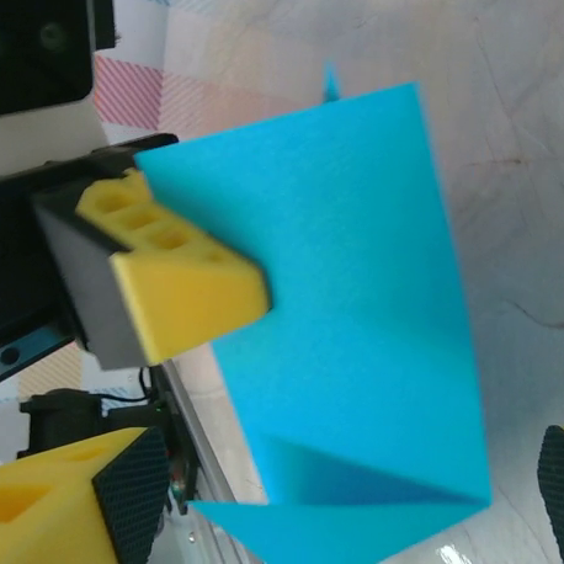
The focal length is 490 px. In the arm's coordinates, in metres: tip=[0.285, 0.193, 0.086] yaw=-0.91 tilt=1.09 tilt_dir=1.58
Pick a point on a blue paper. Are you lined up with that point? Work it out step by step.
Blue paper: pixel (355, 384)
Where the gripper would land, going straight down: (473, 430)
Error right in the picture: about -0.027 m
Error up in the picture: about 0.009 m
Picture right, in the arm's axes = (cos(yaw), sin(yaw)) = (cos(-0.91), sin(-0.91)) = (0.614, -0.790)
Picture up, in the arm's axes = (-sin(yaw), cos(yaw)) = (0.790, 0.614)
Move = error right * picture right + error up * picture up = -0.027 * (0.614, -0.790) + 0.009 * (0.790, 0.614) = (-0.009, 0.027) m
Goal = tip + move = (0.285, 0.193) + (-0.009, 0.027) = (0.276, 0.220) m
Distance to move = sqrt((-0.009)^2 + 0.027^2) = 0.028 m
Lined up (within 0.02 m)? 0.028 >= 0.02, so no
